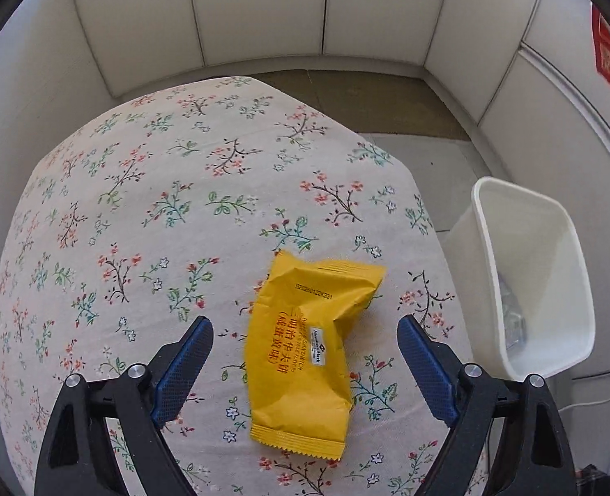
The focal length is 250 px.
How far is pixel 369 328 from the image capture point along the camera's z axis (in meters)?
0.162

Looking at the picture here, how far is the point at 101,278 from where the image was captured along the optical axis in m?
0.170

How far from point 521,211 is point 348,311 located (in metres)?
0.299

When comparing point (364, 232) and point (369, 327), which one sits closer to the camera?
point (369, 327)

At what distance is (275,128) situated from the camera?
0.815 feet

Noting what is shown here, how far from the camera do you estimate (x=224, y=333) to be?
0.159 metres

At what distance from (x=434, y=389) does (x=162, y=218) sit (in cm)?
22.3

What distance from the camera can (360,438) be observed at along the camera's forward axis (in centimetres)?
12.9

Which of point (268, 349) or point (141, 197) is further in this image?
point (141, 197)

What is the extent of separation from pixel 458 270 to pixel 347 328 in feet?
0.560

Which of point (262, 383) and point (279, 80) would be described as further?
point (279, 80)

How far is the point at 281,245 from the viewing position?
187 mm

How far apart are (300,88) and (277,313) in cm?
78.5

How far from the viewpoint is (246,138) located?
0.238 m

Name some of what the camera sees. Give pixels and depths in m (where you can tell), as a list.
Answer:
- white bin (529, 271)
- floral tablecloth (163, 189): 0.205 m
- crumpled yellow snack wrapper (311, 349): 0.143 m

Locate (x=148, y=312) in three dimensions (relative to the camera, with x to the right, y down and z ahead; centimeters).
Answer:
(-11.9, 4.8, 16.2)

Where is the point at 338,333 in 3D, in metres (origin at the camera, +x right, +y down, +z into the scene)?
(0.020, 0.050, 0.142)

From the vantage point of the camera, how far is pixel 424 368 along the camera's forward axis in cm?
7.9
